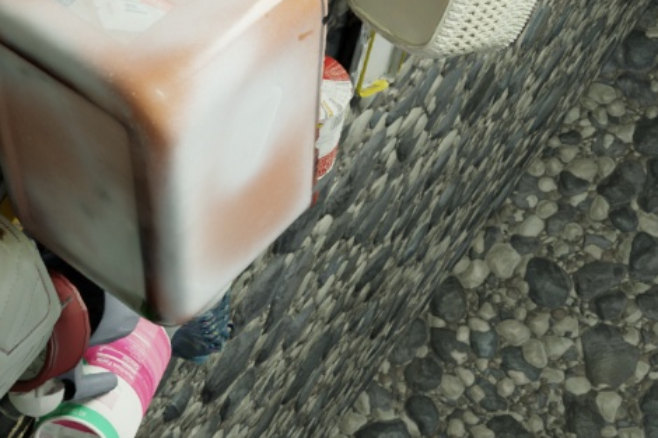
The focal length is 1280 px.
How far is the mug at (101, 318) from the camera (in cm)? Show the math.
Edge pixels: (45, 250), (67, 404)
Real size ~ 13.3 cm
Apparent size = sqrt((67 - 45)**2 + (404 - 250)**2) = 156 px
Depth = focal length * real size / apparent size = 1280 * 13.3 / 156 = 109.1 cm
